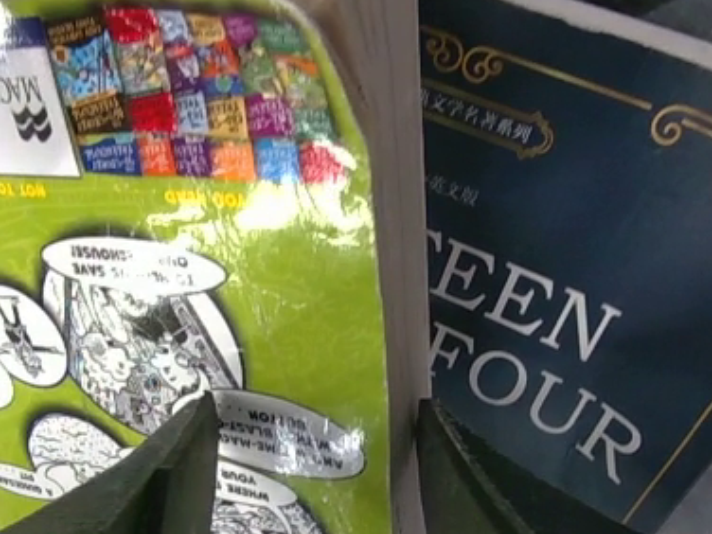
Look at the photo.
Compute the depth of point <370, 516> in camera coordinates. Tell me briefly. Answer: The camera is separated from point <370, 516> by 14.0cm.
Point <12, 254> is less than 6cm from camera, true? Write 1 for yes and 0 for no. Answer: 0
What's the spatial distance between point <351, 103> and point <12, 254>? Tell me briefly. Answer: The distance from point <351, 103> to point <12, 254> is 8.3cm.
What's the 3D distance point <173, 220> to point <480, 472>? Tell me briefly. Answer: The distance of point <173, 220> from point <480, 472> is about 6.6cm.
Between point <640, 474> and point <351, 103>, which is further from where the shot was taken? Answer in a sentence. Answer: Depth comparison of point <351, 103> and point <640, 474>: the farther is point <640, 474>.
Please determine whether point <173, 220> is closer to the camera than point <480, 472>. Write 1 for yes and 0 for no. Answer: 0
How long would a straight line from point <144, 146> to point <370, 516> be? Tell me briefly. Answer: Point <144, 146> and point <370, 516> sit about 8.0cm from each other.
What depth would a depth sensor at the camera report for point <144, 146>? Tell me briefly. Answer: In this image, the depth of point <144, 146> is roughly 12.3cm.
